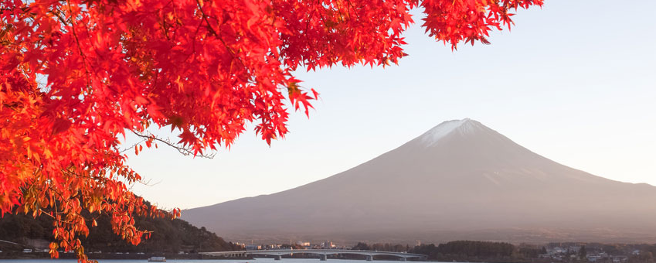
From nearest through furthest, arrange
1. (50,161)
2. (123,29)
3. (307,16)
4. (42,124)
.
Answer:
1. (123,29)
2. (42,124)
3. (50,161)
4. (307,16)

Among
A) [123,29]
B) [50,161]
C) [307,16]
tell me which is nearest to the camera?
[123,29]

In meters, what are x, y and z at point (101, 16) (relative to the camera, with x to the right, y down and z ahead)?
(-1.21, -0.61, 3.27)

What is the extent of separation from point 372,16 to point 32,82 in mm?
3349

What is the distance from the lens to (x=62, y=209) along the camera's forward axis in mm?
10390

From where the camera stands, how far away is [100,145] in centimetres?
393

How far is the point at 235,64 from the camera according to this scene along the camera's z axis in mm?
3337

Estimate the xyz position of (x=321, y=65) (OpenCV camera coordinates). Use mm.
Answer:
(-77, -727, 6699)

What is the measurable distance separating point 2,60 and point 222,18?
3.26 metres

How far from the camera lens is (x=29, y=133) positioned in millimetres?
4519

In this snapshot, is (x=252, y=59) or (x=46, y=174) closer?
(x=252, y=59)

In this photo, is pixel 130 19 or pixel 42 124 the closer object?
pixel 130 19

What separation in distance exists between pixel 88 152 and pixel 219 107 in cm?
134

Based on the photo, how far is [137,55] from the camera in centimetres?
466

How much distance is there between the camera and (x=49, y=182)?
28.3ft

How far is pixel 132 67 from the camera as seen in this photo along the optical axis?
408 cm

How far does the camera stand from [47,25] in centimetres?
344

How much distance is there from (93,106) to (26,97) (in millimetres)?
1439

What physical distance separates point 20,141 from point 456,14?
4.33 m

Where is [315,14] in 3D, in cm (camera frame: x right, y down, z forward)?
(-13, -124, 646)

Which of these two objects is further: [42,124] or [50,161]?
[50,161]

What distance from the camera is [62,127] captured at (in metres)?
3.59

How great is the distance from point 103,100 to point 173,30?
1.91ft
